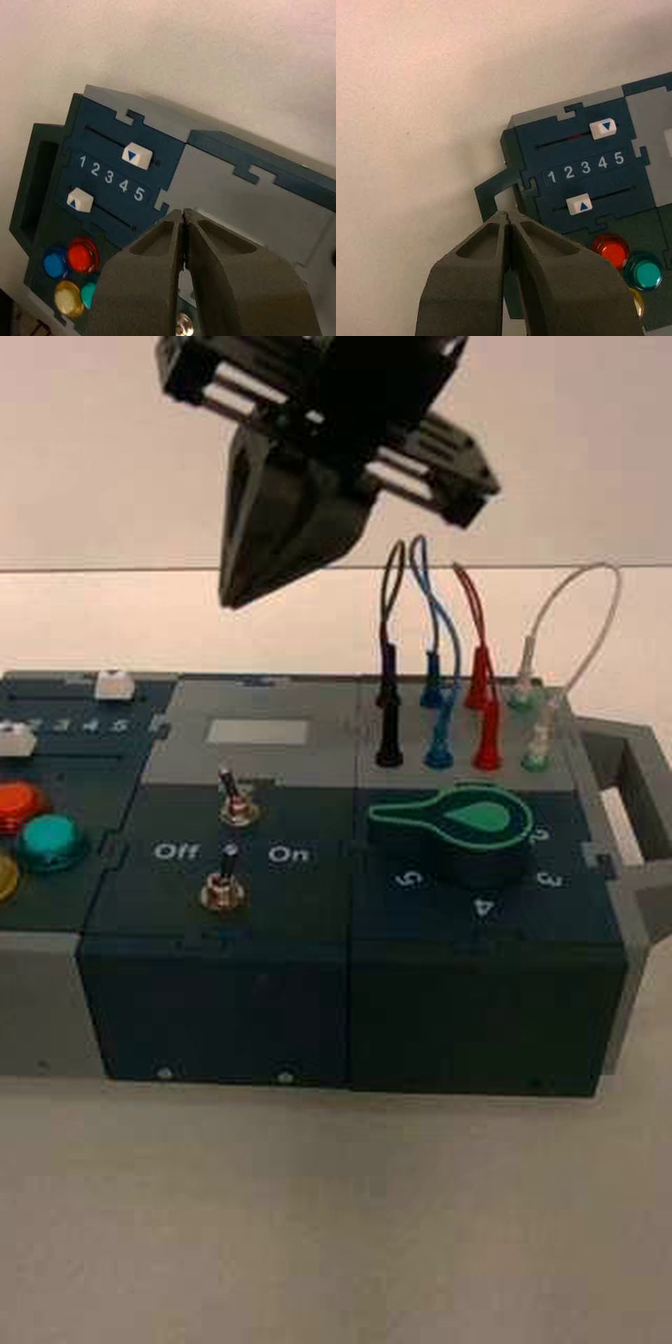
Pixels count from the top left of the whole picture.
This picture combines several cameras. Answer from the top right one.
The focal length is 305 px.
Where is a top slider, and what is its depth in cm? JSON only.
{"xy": [604, 127], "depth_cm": 24.3}
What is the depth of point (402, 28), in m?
0.348
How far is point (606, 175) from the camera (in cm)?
25.8
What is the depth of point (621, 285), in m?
0.073
